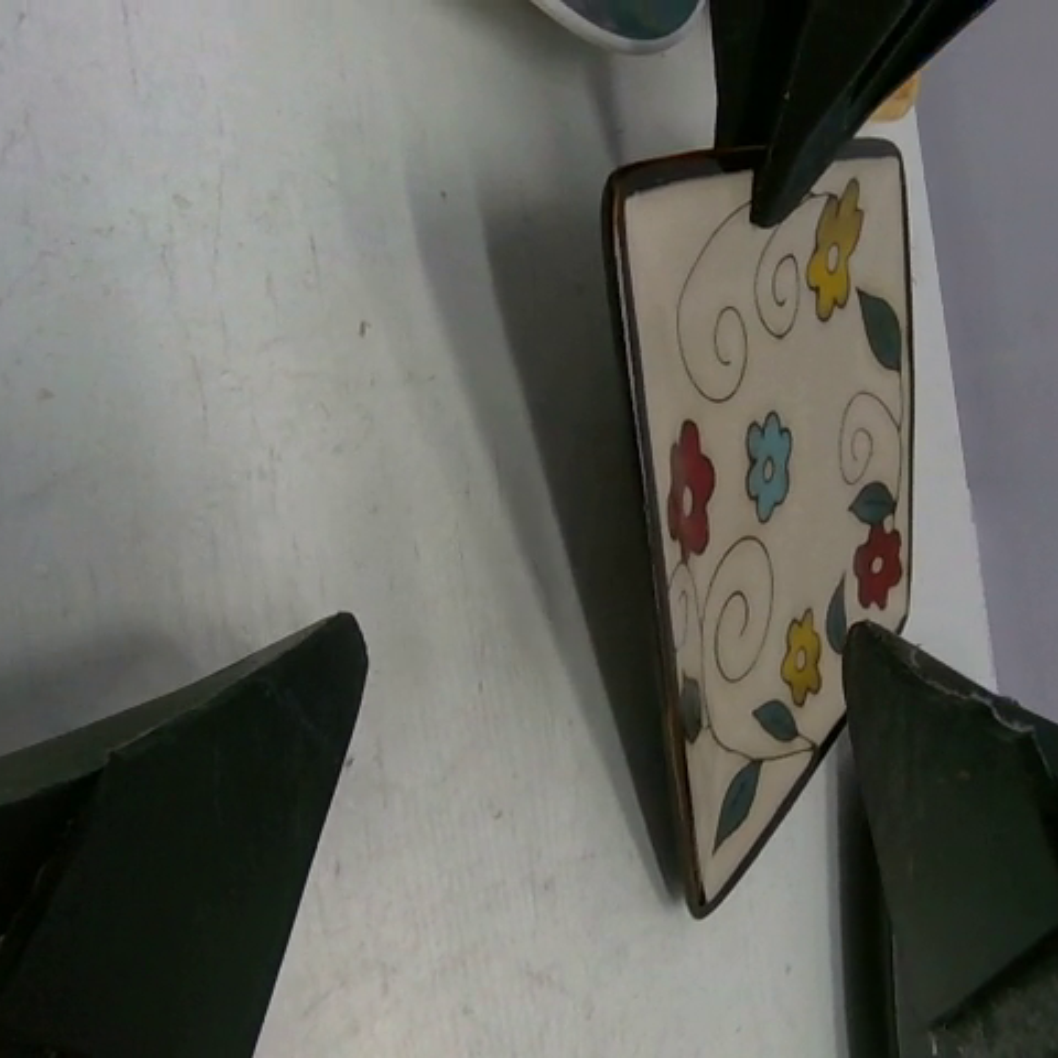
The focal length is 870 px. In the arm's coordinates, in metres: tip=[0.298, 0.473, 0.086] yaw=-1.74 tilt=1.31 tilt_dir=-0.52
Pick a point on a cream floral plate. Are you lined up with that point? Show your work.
Cream floral plate: at (770, 342)
Where the gripper would land if lowered straight down: (372, 660)
Gap right in the image ≈ 0.102 m
Gap up in the image ≈ 0.104 m
Image right, in the arm's axes = (cos(yaw), sin(yaw)) = (cos(-1.74), sin(-1.74)) = (-0.168, -0.986)
Image up, in the arm's axes = (-sin(yaw), cos(yaw)) = (0.986, -0.168)
Move = gap right * image right + gap up * image up = 0.102 * (-0.168, -0.986) + 0.104 * (0.986, -0.168) = (0.085, -0.118) m
New position = tip + move = (0.298, 0.473) + (0.085, -0.118) = (0.383, 0.355) m
Distance to move = sqrt(0.085^2 + (-0.118)^2) = 0.145 m
Lined up (within 0.02 m)? 0.145 >= 0.02, so no
